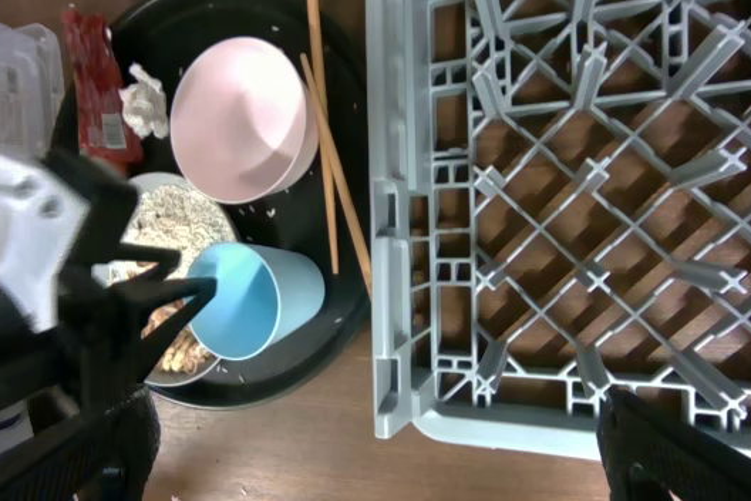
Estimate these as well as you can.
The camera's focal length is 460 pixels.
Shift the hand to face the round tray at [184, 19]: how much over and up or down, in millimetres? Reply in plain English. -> Pointing the fingers straight at the round tray calls for a shift of 170mm to the left and 84mm up.
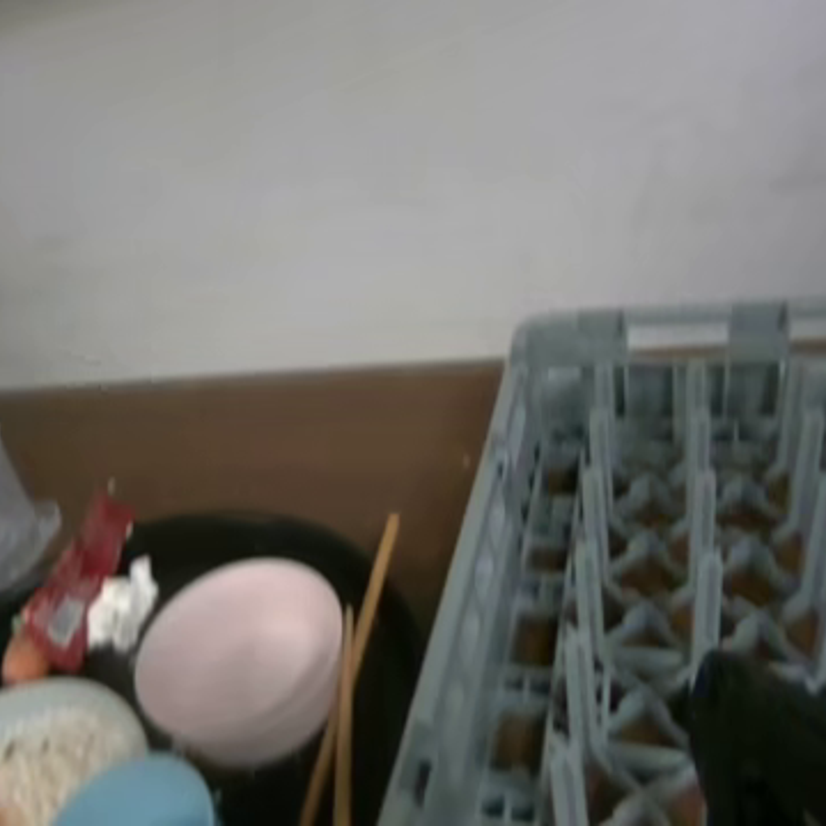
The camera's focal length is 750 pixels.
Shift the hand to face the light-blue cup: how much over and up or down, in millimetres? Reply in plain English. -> Pointing the fingers straight at the light-blue cup calls for a shift of 72mm to the left and 205mm down.
